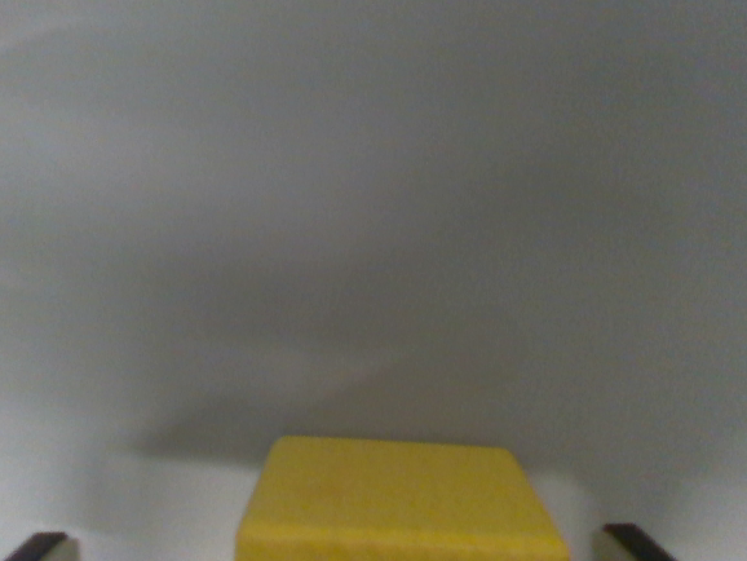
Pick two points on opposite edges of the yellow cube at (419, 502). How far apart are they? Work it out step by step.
True span ≈ 4.3 cm
Endpoints: (250, 502), (539, 502)
Apparent span = 539 − 250 = 289 px
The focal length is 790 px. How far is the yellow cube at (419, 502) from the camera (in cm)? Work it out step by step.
Depth = focal length × true span ÷ apparent span = 790 × 4.3 ÷ 289 = 11.8 cm
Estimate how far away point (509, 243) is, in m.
0.143
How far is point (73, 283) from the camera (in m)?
0.147
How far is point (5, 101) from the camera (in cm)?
14.5
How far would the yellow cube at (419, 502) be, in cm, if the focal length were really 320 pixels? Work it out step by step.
Depth = focal length × true span ÷ apparent span = 320 × 4.3 ÷ 289 = 4.8 cm
